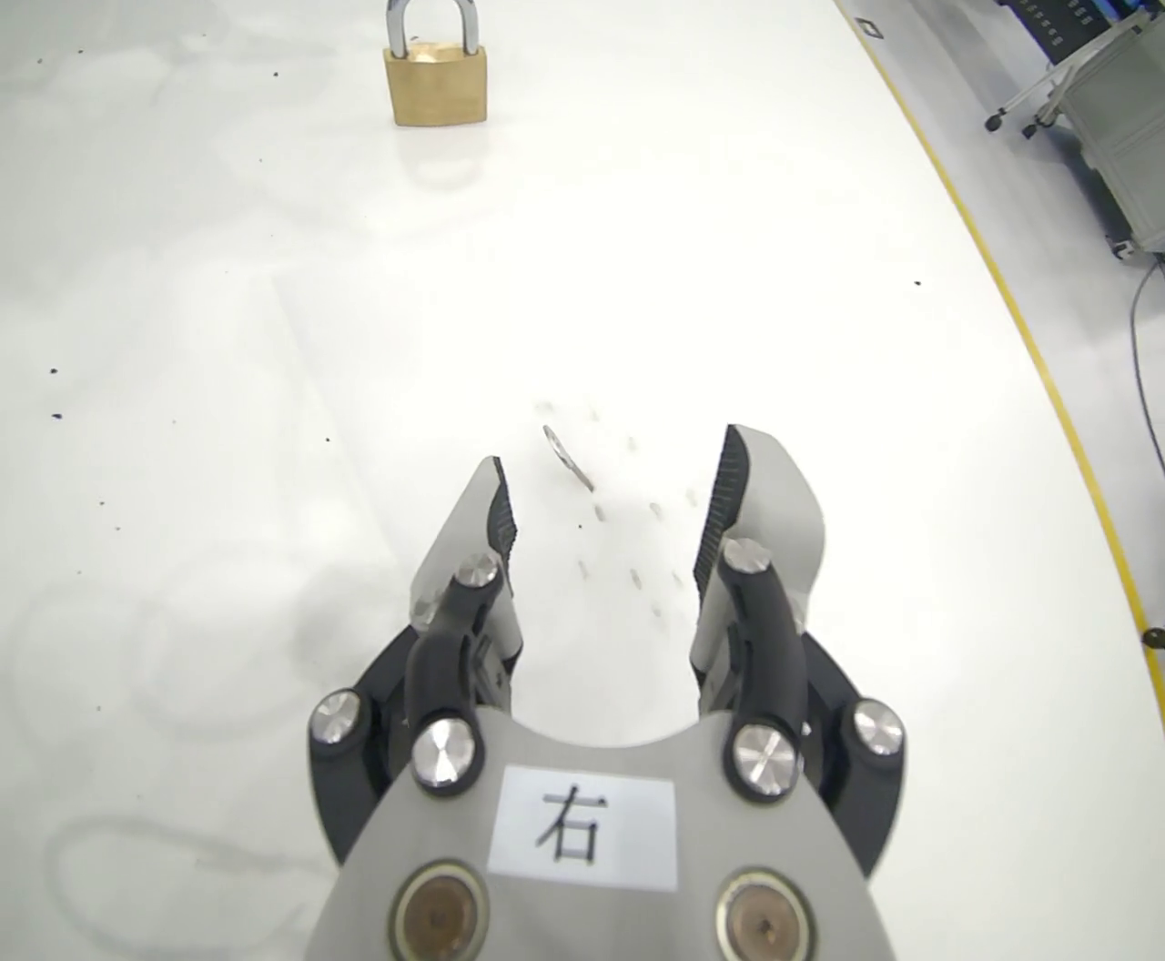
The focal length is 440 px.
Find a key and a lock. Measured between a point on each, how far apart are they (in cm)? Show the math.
Key: pixel (569, 462), depth ≈ 17.6 cm
Lock: pixel (437, 84), depth ≈ 19.2 cm
Offset across the image ≈ 18.3 cm
Depth offset = 19.2 - 17.6 = 1.6 cm
Total distance = sqrt(offset across the image^2 + depth offset^2) = sqrt(18.3^2 + 1.6^2) = 18.4 cm
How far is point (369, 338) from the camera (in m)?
0.175
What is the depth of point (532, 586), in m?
0.161
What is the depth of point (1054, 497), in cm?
23.1
